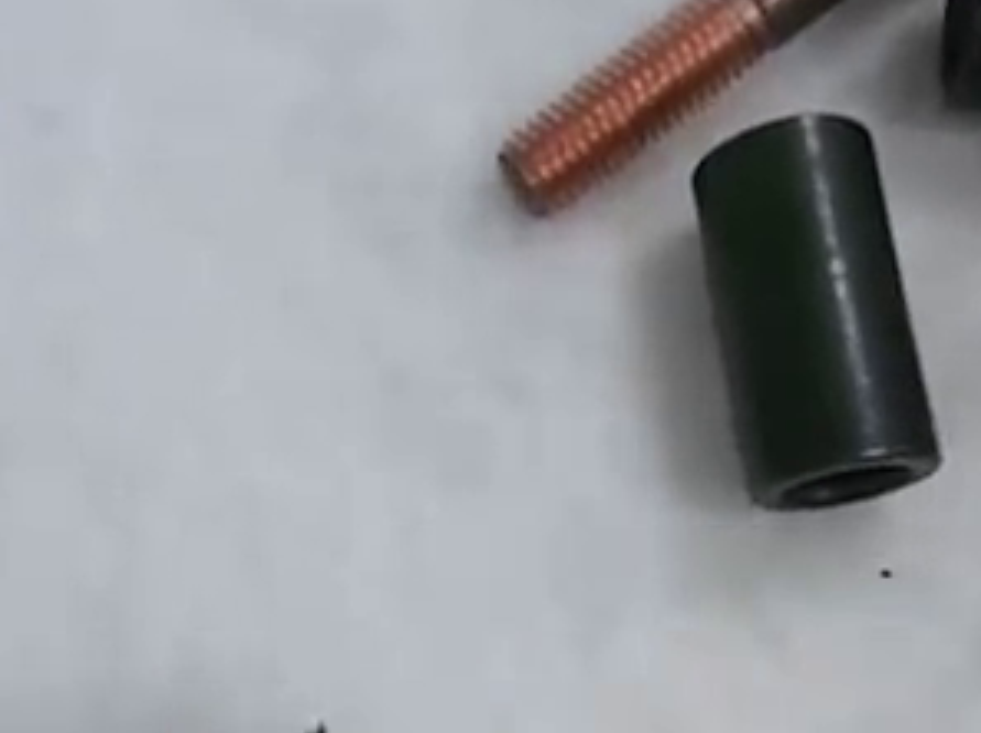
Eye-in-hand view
Measure the loose sleeve for me, longest side. [cm] No need to be exact.
At its longest, the loose sleeve measures roughly 4 cm.

How wide must the gripper open to fit around the loose sleeve? [cm] No need to be exact.
The estimated width of the loose sleeve is 2 cm.

